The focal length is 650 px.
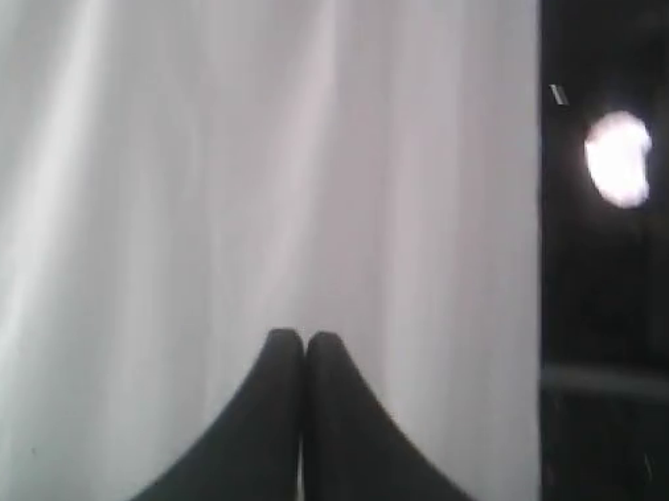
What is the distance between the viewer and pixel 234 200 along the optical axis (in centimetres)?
49.9

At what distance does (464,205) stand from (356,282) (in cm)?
12.3

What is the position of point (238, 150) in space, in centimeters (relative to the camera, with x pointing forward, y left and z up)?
(50.2, 7.5, 7.9)

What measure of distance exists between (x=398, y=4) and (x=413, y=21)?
2.0cm

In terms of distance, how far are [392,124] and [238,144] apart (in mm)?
135

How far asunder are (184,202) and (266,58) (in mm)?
136

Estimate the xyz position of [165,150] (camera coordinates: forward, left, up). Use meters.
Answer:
(0.479, 0.126, 0.075)

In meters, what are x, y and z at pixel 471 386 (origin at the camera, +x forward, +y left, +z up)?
(0.576, -0.116, -0.116)

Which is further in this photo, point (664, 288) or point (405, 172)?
point (664, 288)

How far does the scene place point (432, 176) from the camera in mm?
561

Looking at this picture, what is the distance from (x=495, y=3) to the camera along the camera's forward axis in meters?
0.590

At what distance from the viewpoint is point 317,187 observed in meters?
0.525

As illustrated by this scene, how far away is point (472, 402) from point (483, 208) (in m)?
0.167

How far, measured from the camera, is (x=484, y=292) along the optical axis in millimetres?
582

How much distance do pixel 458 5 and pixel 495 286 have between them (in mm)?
254

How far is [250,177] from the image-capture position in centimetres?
50.5

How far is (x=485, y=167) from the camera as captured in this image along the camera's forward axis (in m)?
0.585

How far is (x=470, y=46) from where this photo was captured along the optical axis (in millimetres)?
579

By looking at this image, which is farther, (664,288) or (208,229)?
(664,288)

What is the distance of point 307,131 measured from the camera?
0.526 meters

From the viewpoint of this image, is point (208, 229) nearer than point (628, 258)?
Yes
